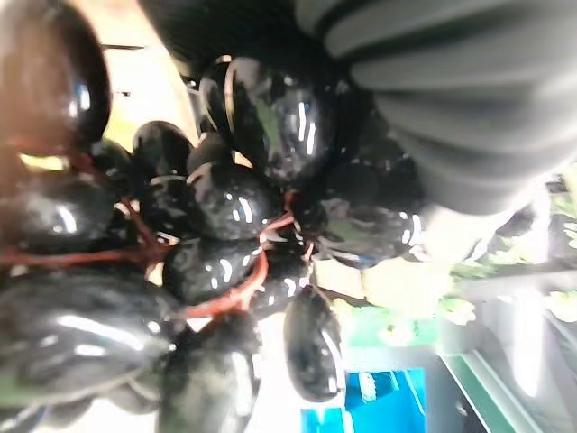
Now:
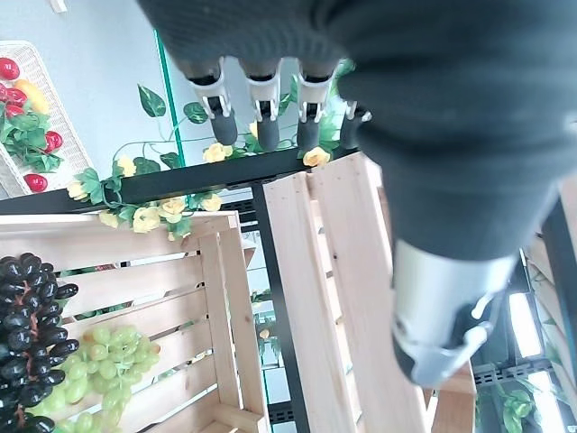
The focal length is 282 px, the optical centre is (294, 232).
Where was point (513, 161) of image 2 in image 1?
moved
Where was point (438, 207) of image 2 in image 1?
on the gripper
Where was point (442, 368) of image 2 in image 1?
moved
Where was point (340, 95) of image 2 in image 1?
moved
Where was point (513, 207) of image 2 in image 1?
moved
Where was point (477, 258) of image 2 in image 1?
moved
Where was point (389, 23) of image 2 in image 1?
on the gripper
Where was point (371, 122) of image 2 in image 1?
on the gripper
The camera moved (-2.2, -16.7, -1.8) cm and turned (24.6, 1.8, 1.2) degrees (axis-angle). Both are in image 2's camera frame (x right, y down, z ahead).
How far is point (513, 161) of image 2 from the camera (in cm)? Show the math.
Match in image 1: it moved, so can't triangulate
Depth by eye ≈ 5.2 cm
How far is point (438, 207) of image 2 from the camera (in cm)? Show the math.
Match in image 1: it moves with the camera, so can't triangulate
Depth by eye ≈ 6.3 cm
